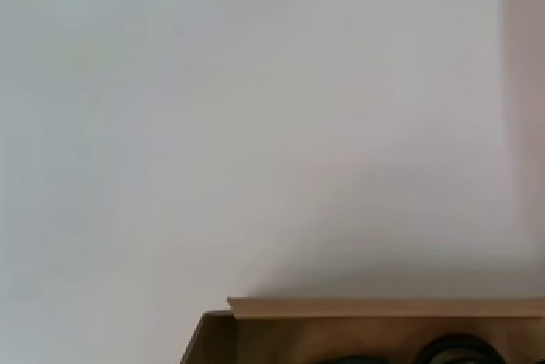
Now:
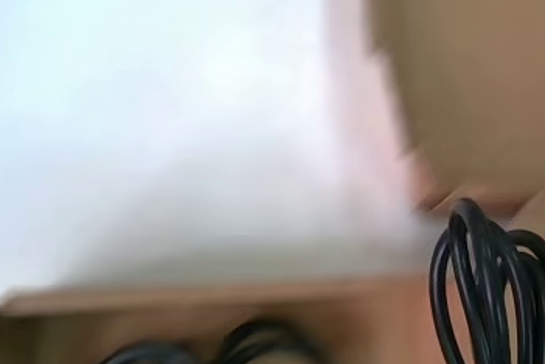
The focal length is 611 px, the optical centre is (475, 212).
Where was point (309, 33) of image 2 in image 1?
[489, 46]
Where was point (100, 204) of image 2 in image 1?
[294, 213]
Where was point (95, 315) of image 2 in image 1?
[292, 324]
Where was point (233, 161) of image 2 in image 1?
[418, 173]
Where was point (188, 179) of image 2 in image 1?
[376, 191]
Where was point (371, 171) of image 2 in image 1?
out of view
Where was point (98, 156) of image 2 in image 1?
[293, 165]
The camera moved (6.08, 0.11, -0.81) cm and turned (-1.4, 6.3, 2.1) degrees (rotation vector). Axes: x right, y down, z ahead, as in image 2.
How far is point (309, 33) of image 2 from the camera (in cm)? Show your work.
Same point in image 1: (489, 46)
Lens distortion: small
Corrected for the turn = (489, 46) rotated by (1.4, -6.3, -2.1) degrees = (415, 30)
Shift in x = 415 − 309 = 106 px
Pixels from centre = 415 − 475 = -60 px
Depth = (focal length × move right − pixels from centre × move ahead) ÷ shift = (611 × 6.08 − (-60) × (-0.81)) ÷ 106 = (3714.88 − 48.6) ÷ 106 = 3666.28 ÷ 106 = 34.6 cm
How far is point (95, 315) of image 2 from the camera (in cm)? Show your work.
Same point in image 1: (292, 324)
Lens distortion: small
Corrected for the turn = (292, 324) rotated by (1.4, -6.3, -2.1) degrees = (221, 321)
Shift in x = 221 − 95 = 126 px
Pixels from centre = 221 − 475 = -254 px
Depth = (focal length × move right − pixels from centre × move ahead) ÷ shift = (611 × 6.08 − (-254) × (-0.81)) ÷ 126 = (3714.88 − 205.74) ÷ 126 = 3509.14 ÷ 126 = 27.9 cm
